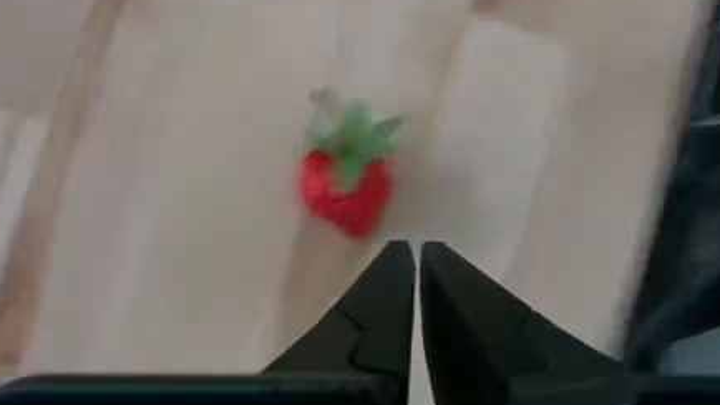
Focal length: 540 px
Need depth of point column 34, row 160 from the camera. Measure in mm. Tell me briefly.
Around 188 mm.
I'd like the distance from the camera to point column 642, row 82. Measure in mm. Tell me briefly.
206 mm, roughly.
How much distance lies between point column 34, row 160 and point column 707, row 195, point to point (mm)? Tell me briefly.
approx 254 mm
